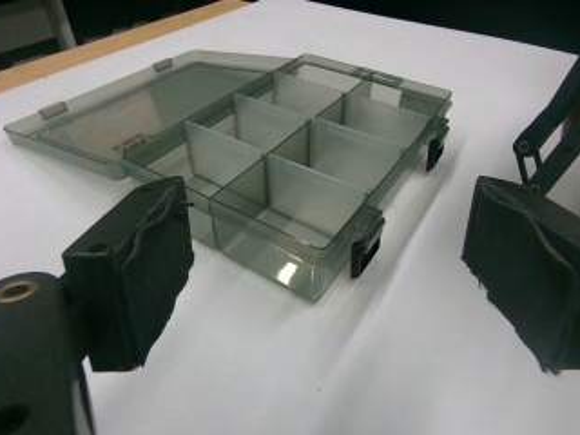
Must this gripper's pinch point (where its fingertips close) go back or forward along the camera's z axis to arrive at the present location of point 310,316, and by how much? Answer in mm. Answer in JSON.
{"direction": "forward", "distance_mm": 85}

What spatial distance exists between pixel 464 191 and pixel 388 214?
64 millimetres

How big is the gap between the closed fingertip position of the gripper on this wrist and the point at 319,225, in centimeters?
12.6

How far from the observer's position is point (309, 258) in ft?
0.560

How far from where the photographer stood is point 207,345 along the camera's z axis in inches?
7.12

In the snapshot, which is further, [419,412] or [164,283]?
[419,412]

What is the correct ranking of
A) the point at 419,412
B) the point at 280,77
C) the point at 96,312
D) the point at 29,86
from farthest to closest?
the point at 29,86 > the point at 280,77 > the point at 419,412 > the point at 96,312

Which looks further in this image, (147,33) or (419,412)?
(147,33)

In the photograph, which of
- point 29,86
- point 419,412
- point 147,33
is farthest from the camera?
point 147,33

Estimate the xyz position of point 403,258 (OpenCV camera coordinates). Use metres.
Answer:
(0.065, 0.023, 0.222)

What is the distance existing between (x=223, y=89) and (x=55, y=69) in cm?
21.5

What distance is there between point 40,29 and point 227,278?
1849 millimetres

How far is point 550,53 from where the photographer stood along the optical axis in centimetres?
49.4

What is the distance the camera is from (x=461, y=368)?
17.3 centimetres

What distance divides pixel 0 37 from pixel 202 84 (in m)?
1.540

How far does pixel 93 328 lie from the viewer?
7.4 cm

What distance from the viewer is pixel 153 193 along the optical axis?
94 millimetres

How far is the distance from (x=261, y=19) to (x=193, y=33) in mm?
110

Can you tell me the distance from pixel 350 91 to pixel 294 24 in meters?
0.311

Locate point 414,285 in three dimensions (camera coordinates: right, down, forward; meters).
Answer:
(0.066, 0.036, 0.207)

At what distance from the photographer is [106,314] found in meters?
0.073

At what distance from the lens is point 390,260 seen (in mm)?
221

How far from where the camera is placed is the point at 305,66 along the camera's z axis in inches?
12.95

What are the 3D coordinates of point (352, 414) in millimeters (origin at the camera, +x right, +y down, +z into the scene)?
(25, 80, 159)

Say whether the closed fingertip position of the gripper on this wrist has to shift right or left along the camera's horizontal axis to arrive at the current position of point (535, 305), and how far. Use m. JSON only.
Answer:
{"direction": "right", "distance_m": 0.043}

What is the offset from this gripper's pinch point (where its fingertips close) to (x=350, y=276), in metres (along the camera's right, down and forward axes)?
(0.023, 0.035, 0.095)

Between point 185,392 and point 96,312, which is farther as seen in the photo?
point 185,392
